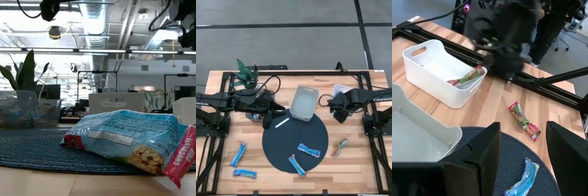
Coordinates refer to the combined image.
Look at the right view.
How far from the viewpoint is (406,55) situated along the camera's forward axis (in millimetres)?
475

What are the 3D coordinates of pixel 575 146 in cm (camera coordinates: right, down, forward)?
(3.5, 2.0, 6.8)

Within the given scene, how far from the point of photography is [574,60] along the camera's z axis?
3.119 meters

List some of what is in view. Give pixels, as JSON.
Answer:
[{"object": "small white plastic bin", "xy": [445, 76]}]

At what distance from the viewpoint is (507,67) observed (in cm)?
35.7

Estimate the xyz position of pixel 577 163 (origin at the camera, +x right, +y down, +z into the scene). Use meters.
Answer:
(0.034, 0.025, 0.064)

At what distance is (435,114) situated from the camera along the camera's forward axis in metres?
0.458

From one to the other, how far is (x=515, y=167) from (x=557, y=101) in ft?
1.185

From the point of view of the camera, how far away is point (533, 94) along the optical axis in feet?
2.131

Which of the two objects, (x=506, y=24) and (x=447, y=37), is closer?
(x=506, y=24)

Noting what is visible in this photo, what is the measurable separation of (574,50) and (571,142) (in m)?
3.976

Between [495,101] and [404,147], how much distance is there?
0.927 ft

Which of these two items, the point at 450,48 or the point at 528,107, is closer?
the point at 528,107

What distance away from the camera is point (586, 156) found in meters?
0.060

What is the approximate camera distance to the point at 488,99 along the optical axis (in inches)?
21.92

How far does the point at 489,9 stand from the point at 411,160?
0.315 meters

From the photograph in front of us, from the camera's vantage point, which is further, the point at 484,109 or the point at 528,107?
the point at 528,107

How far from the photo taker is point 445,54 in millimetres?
571
